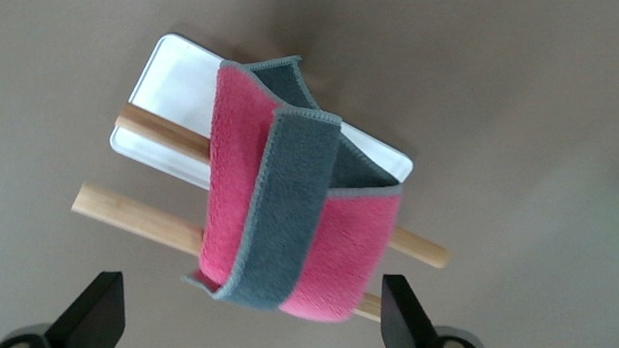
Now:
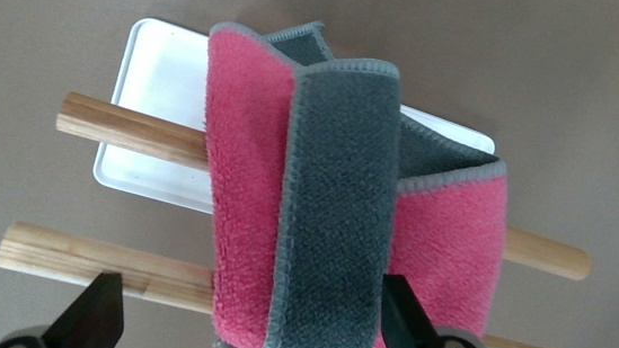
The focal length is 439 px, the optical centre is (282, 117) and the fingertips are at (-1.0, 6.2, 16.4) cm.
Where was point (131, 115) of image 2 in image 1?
[164, 122]
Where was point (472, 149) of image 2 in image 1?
[386, 172]
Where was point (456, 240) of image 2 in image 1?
[358, 232]
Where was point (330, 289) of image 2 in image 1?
[275, 251]
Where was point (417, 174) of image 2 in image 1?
[344, 184]
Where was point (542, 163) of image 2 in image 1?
[444, 182]
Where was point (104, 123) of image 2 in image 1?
[145, 125]
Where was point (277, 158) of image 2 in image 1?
[254, 164]
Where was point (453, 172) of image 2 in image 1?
[365, 189]
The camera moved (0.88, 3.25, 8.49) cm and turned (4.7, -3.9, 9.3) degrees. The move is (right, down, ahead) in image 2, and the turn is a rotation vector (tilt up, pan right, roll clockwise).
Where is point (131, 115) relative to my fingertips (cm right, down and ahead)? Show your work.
In image 1: (164, 122)
Lens distortion: small
With the camera's turn undone = (164, 122) rotated by (-4.7, 3.9, -9.3) degrees = (200, 174)
Shift in x = 200 - 131 = 69 px
Pixels from centre = 200 - 282 = -82 px
Depth = (focal length * move right - pixels from centre * move ahead) / shift = (439 * 0.88 - (-82) * 8.49) / 69 = (386.32 - (-696.18)) / 69 = 1082.5 / 69 = 15.7 cm
Right of the camera = (x - centre x) * depth / focal length = (131 - 282) * 15.7 / 439 = -5.4 cm
Down from the camera = (y - centre y) * depth / focal length = (115 - 117) * 15.7 / 439 = -0.1 cm
From the fingertips = (right, down, depth) - fingertips = (-5.4, -0.1, 15.7) - (-1.0, 6.2, 16.4) = (-4.4, -6.3, -0.7) cm
Between the fingers? no
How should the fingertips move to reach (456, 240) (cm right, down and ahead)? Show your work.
In image 1: (358, 232)
Lens distortion: small
With the camera's turn undone = (358, 232) rotated by (-4.7, 3.9, -9.3) degrees = (413, 256)
Shift in x = 413 - 456 = -43 px
Pixels from centre = 413 - 282 = 131 px
Depth = (focal length * move right - pixels from centre * move ahead) / shift = (439 * 0.88 - 131 * 8.49) / (-43) = (386.32 - 1112.19) / (-43) = -725.87 / (-43) = 16.9 cm
Right of the camera = (x - centre x) * depth / focal length = (456 - 282) * 16.9 / 439 = 6.7 cm
Down from the camera = (y - centre y) * depth / focal length = (240 - 117) * 16.9 / 439 = 4.7 cm
From the fingertips = (right, down, depth) - fingertips = (6.7, 4.7, 16.9) - (-1.0, 6.2, 16.4) = (7.7, -1.5, 0.5) cm
Between the fingers? no
